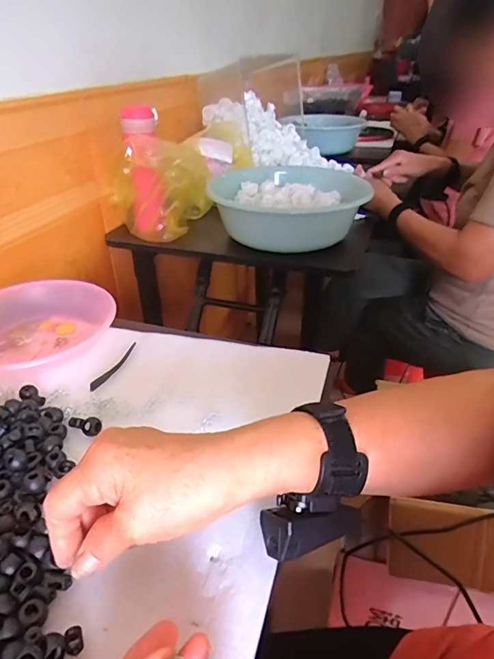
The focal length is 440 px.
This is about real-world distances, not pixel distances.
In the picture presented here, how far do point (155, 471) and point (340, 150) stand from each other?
5.034 ft

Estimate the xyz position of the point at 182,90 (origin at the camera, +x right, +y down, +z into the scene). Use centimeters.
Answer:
(-15.0, -55.8, 103.4)

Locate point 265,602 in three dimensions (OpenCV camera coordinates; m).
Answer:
(0.012, 0.179, 0.290)

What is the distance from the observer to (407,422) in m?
0.312

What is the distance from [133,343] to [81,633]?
1.009 feet

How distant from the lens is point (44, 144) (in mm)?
697

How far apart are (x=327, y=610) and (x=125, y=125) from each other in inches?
34.89

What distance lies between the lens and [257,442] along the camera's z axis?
27.0 cm

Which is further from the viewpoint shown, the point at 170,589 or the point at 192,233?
the point at 192,233

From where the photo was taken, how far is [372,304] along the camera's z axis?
1.152 m

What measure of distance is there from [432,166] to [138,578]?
105.2 centimetres

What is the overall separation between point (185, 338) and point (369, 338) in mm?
729

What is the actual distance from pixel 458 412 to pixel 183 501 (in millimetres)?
198

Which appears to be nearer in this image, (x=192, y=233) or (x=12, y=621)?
(x=12, y=621)

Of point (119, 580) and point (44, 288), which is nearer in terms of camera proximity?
point (119, 580)

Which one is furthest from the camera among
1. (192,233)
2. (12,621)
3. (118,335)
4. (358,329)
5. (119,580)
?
(358,329)

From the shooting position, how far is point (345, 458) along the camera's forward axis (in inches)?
11.28

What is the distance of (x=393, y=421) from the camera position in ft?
1.015

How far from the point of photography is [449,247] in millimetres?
775

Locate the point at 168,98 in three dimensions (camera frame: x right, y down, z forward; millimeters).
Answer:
(-188, -555, 1065)

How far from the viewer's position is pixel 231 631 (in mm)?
278

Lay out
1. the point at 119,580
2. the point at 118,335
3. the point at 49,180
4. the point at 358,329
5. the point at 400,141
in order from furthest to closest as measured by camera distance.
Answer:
the point at 400,141 > the point at 358,329 > the point at 49,180 > the point at 118,335 > the point at 119,580

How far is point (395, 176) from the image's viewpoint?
104.3 centimetres
